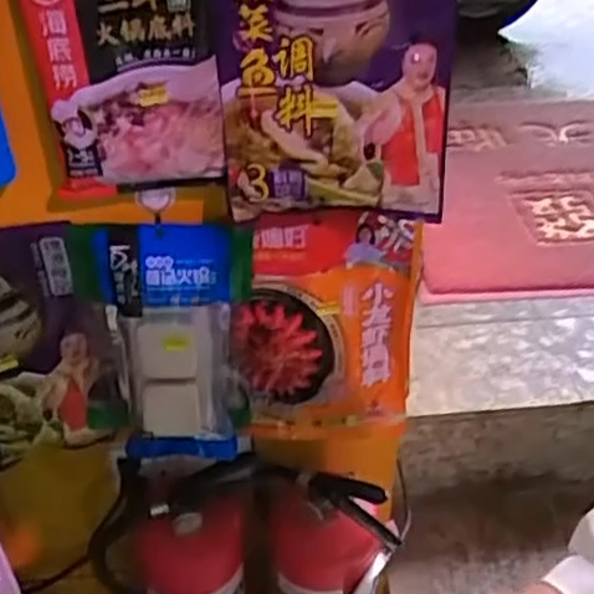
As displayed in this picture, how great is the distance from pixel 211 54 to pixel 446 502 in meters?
0.884

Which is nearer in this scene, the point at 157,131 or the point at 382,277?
the point at 157,131

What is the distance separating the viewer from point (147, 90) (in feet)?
2.160

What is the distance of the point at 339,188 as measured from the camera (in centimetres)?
69.6

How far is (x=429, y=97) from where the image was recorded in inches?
26.65

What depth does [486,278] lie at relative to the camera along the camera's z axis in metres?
1.411

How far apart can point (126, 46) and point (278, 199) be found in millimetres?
172

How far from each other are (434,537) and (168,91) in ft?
2.732

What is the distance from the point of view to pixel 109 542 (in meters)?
0.918

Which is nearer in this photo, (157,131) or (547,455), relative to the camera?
(157,131)

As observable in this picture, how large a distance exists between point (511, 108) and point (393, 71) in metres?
1.257

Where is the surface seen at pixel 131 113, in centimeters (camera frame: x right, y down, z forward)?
(-13.2, -14.5, 66.7)

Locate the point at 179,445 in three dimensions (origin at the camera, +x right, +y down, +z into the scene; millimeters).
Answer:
(-122, 155, 861)

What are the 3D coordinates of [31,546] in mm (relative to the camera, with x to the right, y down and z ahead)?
(-342, 322, 1061)

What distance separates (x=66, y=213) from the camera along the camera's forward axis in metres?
0.768

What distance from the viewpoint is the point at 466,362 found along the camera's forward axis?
4.211ft

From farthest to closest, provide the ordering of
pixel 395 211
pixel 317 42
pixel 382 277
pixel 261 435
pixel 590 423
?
pixel 590 423 → pixel 261 435 → pixel 382 277 → pixel 395 211 → pixel 317 42

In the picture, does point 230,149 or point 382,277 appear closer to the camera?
point 230,149

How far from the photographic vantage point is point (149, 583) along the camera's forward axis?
91.2 centimetres

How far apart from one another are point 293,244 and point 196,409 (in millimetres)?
204

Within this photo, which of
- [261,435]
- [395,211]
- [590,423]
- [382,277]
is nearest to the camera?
[395,211]

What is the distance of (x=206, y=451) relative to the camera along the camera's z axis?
0.872 meters

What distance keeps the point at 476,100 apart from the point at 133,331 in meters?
1.283
